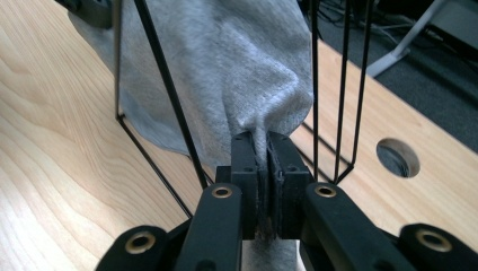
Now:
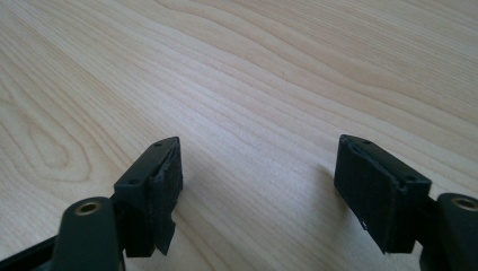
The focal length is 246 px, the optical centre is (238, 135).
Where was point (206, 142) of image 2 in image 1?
out of view
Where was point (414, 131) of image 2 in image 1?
out of view
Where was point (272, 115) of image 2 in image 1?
out of view
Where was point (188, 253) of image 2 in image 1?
out of view
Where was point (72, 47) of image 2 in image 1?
out of view
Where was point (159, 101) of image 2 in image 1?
out of view
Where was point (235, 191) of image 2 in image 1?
out of view
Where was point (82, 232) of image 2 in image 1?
on the gripper
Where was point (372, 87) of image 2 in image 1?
out of view
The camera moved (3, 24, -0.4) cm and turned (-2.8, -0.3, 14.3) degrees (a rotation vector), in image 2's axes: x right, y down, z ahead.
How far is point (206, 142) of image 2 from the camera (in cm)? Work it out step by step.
In image 1: out of view, so can't triangulate
Estimated depth ≈ 11.6 cm
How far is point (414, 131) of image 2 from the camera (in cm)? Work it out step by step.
In image 1: out of view, so can't triangulate
Estimated depth ≈ 11.8 cm
